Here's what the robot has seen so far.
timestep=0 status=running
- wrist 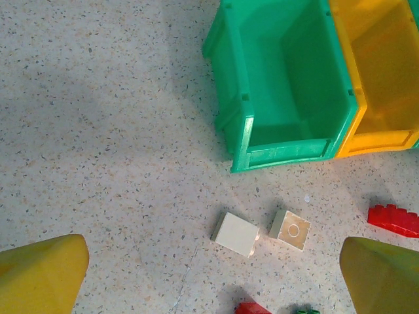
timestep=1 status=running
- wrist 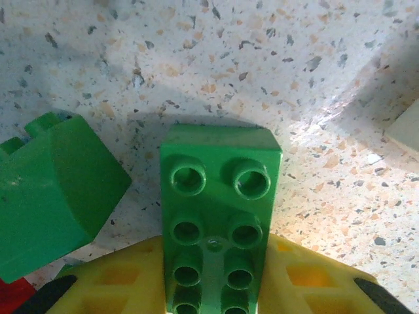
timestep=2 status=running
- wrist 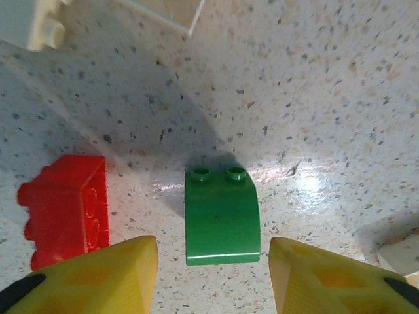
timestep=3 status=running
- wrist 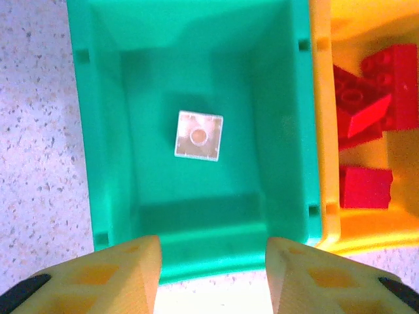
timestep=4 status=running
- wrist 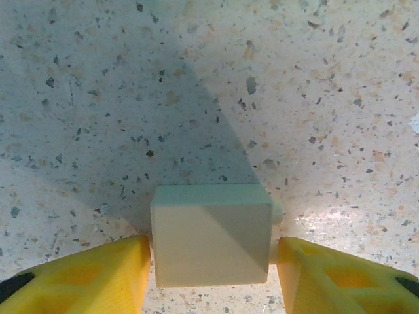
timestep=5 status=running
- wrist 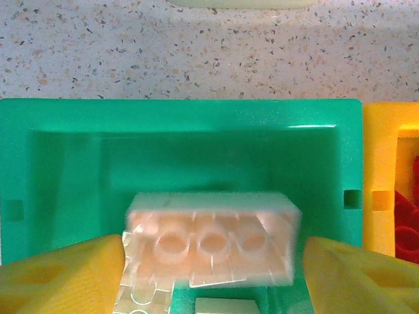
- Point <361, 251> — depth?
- About 0.076 metres
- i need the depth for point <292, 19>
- About 0.165 metres
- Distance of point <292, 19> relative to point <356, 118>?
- About 0.098 metres
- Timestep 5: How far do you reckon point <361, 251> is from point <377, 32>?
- About 0.161 metres
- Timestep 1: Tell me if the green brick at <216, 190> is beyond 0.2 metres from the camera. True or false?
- False
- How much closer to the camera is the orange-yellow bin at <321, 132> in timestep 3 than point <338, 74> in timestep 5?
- 0.032 metres
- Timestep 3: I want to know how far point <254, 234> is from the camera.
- About 0.196 metres
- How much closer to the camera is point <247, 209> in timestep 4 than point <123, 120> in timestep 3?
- 0.094 metres
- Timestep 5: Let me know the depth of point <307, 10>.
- About 0.165 metres
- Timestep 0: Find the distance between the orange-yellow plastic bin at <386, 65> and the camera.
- About 0.324 metres
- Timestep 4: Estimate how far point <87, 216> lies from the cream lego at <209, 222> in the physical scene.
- About 0.048 metres
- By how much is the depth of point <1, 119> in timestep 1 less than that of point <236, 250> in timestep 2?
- 0.022 metres
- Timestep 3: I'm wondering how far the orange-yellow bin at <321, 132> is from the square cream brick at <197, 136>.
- About 0.083 metres
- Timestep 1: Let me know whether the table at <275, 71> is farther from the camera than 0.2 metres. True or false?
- False
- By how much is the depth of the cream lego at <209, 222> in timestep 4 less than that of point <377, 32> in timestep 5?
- 0.090 metres
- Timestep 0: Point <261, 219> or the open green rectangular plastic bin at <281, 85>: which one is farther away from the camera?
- The open green rectangular plastic bin at <281, 85>
